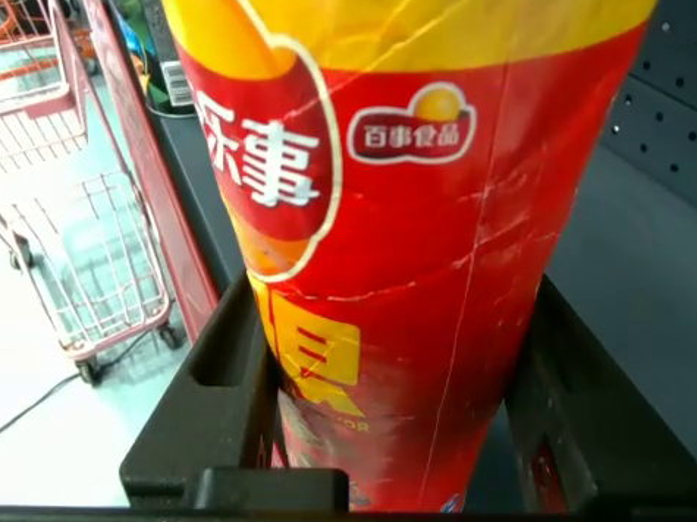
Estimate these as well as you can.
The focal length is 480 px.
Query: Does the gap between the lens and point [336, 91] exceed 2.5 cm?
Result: yes
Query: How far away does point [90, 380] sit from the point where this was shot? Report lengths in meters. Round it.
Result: 1.27 m
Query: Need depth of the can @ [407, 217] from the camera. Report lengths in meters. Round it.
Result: 0.06 m
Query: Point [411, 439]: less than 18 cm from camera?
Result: yes
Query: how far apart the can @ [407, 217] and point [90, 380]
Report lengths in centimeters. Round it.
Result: 143 cm
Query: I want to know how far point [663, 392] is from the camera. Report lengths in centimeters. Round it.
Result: 22 cm
